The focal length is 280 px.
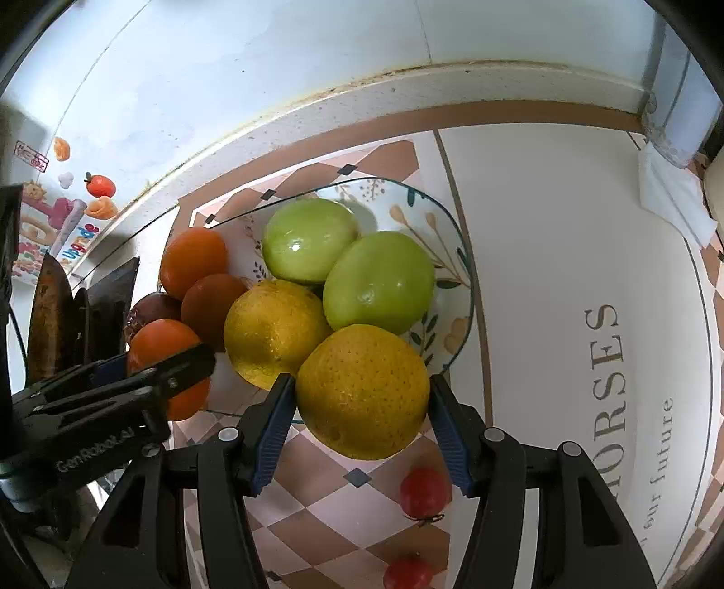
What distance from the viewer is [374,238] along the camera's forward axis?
13.4cm

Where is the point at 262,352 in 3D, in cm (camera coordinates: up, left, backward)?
(-2.2, 4.9, -13.2)

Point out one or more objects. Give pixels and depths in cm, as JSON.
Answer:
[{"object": "yellow citrus fruit", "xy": [362, 393], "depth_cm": 9.1}, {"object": "mat", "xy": [566, 271], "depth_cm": 14.8}]

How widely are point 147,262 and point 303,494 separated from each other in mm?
361

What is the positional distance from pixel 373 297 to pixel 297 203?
0.080 metres

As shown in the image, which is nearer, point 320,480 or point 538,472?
point 538,472

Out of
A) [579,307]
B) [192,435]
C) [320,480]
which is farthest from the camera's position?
[192,435]

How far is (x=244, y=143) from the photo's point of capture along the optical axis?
24.5cm

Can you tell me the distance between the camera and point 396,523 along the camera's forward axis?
142mm

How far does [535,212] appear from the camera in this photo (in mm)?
164

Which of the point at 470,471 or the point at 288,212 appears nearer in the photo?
the point at 470,471

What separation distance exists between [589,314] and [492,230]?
8.9cm

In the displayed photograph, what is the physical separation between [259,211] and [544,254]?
0.707 feet

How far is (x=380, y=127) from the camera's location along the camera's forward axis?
0.227m

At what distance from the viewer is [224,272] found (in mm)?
204

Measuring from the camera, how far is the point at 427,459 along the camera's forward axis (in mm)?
150

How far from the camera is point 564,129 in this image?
0.551ft

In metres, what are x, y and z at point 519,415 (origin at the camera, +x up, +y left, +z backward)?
(-0.064, -0.095, -0.139)
